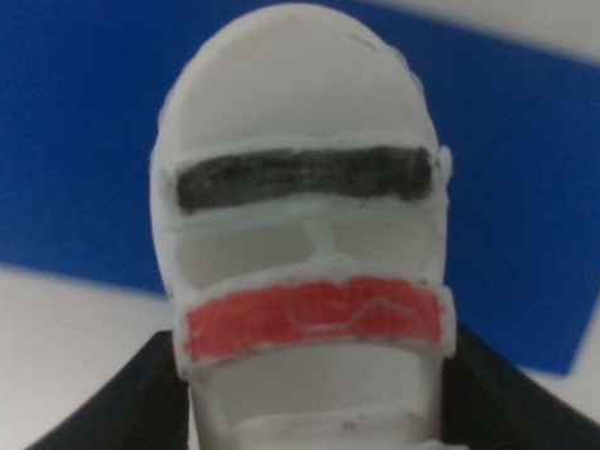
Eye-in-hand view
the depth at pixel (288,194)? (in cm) Approx. 9.6 cm
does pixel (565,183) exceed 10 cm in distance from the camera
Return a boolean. True
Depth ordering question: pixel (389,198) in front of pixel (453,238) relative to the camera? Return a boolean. True
